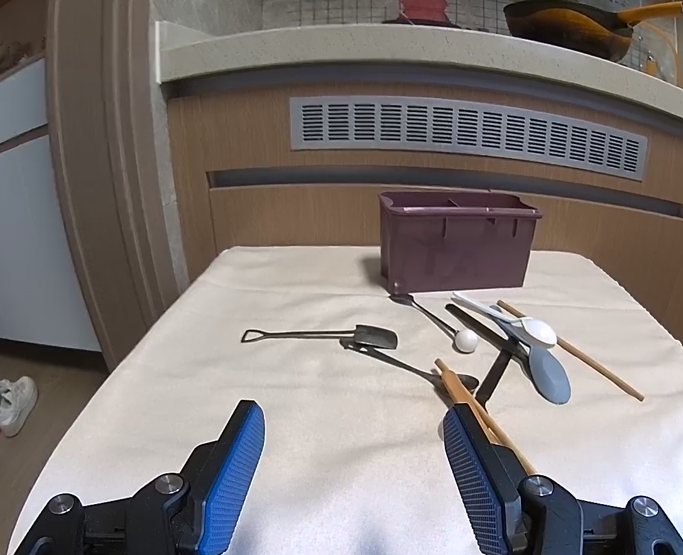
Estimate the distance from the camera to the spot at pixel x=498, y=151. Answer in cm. 52.6 cm
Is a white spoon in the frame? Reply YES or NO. YES
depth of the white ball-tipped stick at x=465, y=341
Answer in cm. 33.8 cm
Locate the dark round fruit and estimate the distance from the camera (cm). I don't see any dark round fruit in this image.
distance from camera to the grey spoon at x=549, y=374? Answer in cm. 28.3 cm
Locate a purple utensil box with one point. x=456, y=242
